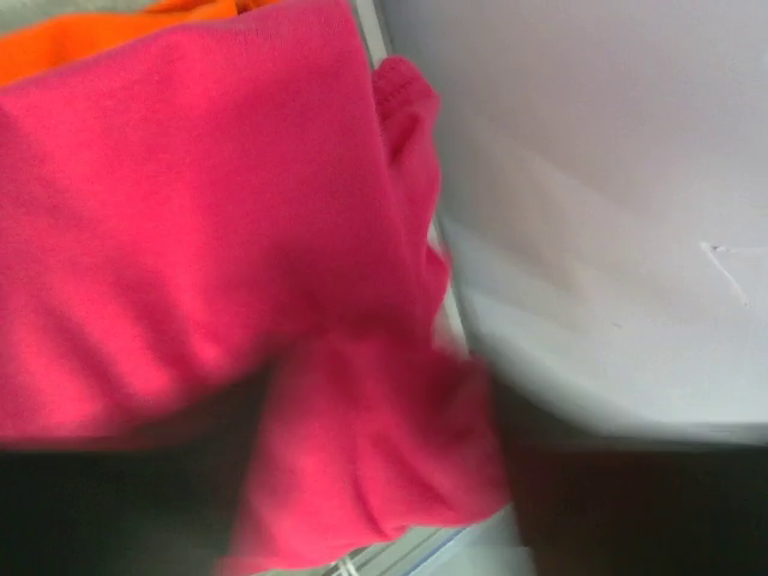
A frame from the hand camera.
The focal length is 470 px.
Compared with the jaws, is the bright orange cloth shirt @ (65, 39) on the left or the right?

Should be left.

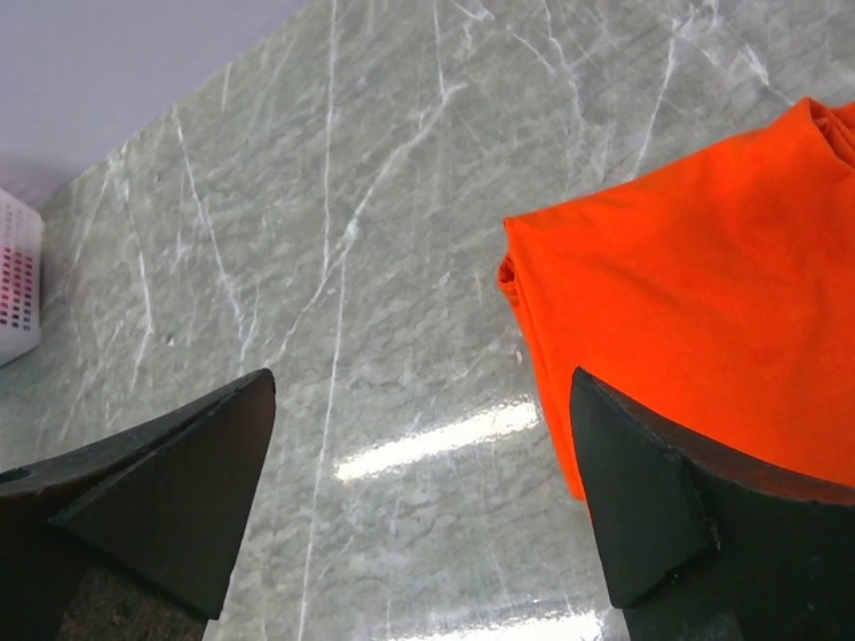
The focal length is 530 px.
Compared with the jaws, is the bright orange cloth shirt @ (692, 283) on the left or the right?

Should be right.

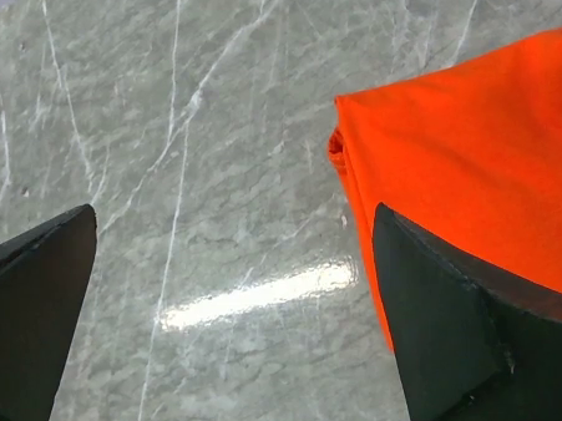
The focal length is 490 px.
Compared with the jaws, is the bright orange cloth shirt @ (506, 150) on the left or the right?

Should be right.

